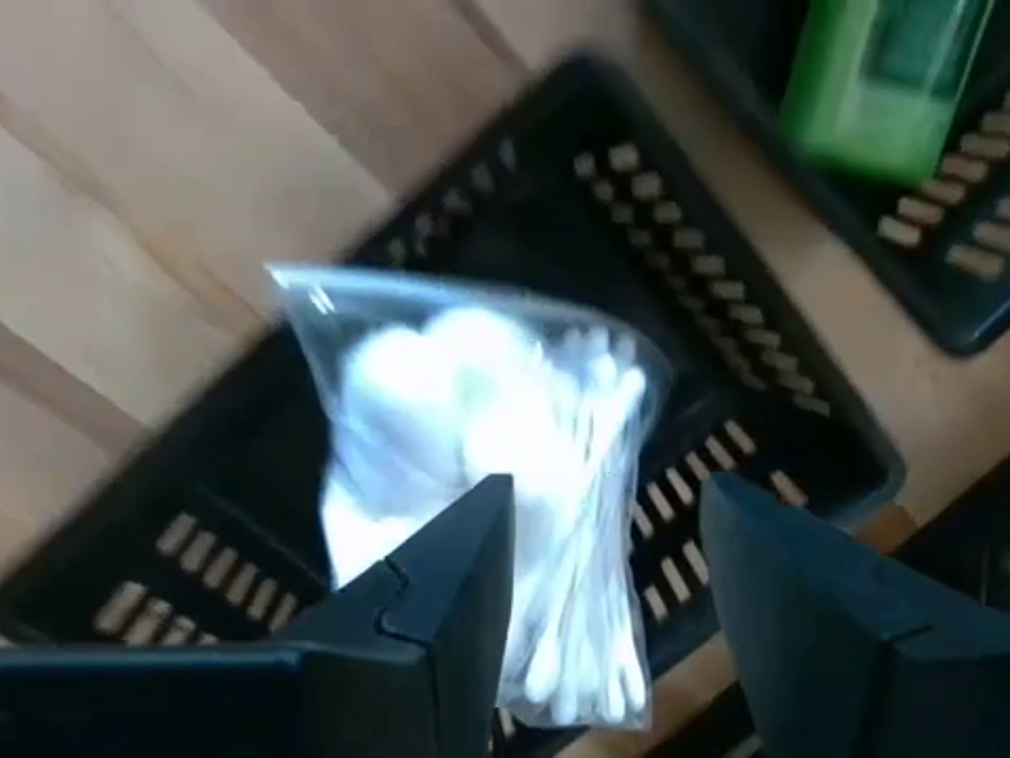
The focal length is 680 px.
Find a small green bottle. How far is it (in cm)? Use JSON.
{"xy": [884, 55], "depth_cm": 14.1}
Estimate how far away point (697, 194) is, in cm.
11.9
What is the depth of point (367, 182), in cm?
15.9
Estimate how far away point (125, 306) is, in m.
0.160
